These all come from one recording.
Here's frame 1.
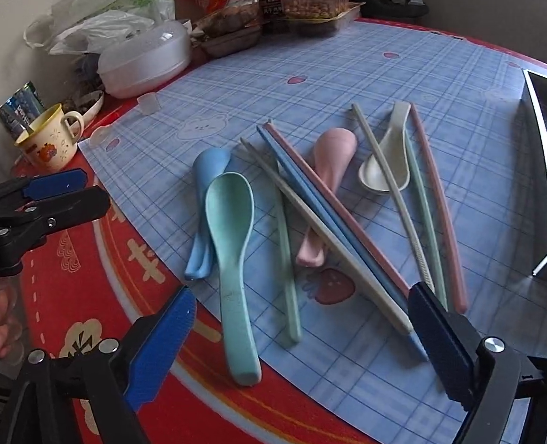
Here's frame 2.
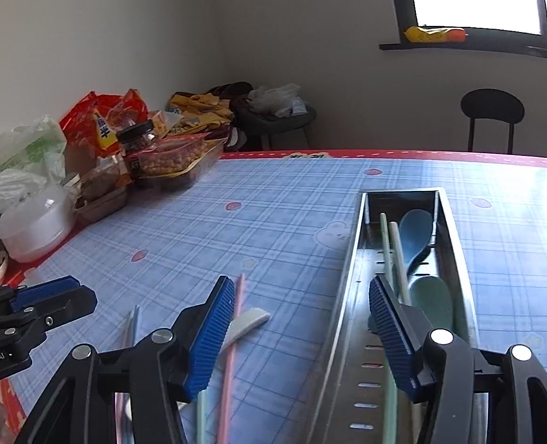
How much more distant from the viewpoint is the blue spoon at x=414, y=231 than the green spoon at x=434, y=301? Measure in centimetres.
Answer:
Roughly 7.8 centimeters.
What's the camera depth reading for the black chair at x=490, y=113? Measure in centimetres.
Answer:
Roughly 74.0 centimeters.
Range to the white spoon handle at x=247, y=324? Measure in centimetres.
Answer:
Roughly 22.5 centimeters.
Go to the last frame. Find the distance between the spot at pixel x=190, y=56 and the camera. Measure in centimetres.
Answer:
Roughly 108.7 centimeters.
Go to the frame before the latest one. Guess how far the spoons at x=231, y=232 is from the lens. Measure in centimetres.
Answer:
Roughly 19.8 centimeters.
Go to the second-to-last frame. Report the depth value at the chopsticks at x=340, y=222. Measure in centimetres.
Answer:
Roughly 17.9 centimeters.
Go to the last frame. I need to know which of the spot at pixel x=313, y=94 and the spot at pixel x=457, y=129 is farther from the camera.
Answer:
The spot at pixel x=313, y=94.
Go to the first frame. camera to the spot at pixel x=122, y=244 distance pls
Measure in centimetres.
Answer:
Roughly 23.0 centimeters.
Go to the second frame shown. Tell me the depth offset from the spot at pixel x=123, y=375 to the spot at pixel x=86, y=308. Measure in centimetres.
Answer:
Roughly 8.4 centimeters.
